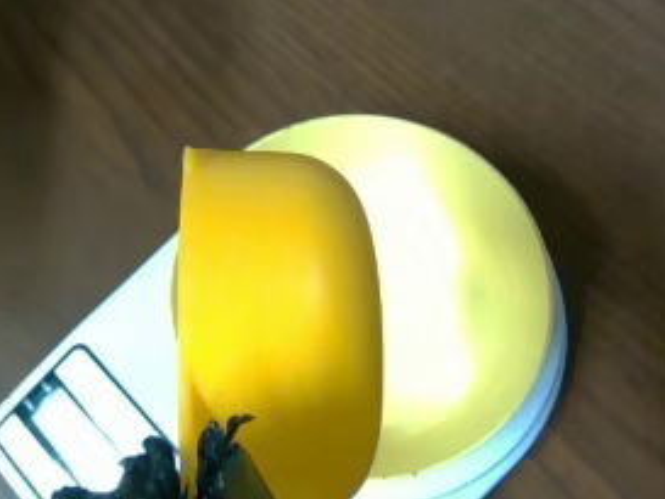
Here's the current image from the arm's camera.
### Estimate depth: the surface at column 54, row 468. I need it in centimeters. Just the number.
30.4

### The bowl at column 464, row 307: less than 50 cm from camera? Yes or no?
Yes

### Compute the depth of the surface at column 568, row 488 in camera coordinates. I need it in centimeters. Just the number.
32.2

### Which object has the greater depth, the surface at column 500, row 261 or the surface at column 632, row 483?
surface at column 632, row 483

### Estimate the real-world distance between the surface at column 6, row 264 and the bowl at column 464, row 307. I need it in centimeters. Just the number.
20.3

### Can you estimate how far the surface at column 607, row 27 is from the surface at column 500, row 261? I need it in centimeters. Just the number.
16.1

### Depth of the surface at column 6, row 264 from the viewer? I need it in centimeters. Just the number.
34.6

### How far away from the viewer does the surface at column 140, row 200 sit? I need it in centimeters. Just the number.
35.5

